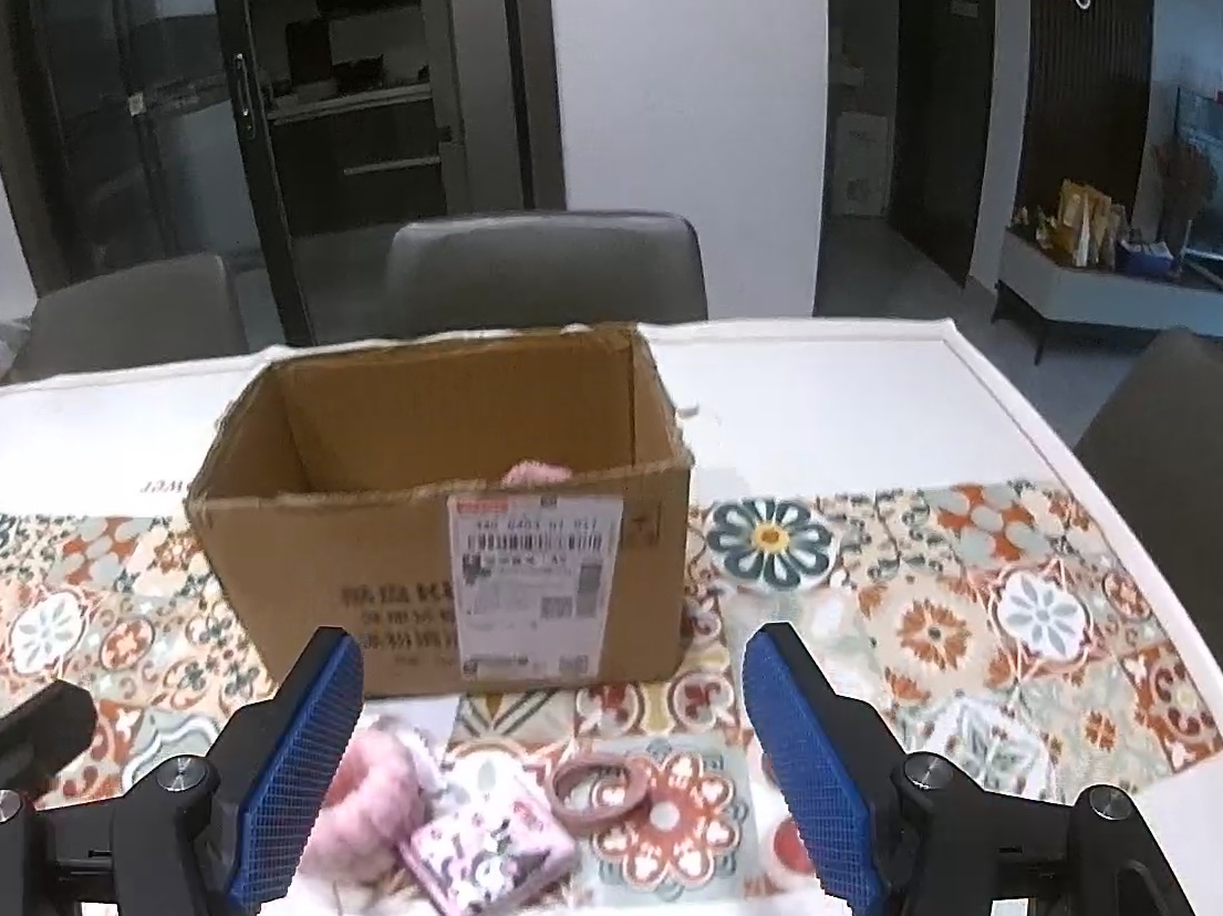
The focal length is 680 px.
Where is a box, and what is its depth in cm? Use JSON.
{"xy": [360, 508], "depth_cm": 28.7}
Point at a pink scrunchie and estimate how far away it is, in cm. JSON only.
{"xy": [372, 807], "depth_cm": 26.7}
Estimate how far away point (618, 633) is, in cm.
34.3
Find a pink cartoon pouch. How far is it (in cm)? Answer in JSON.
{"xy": [483, 856], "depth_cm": 27.0}
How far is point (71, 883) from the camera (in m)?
0.06
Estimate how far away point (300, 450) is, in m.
0.44
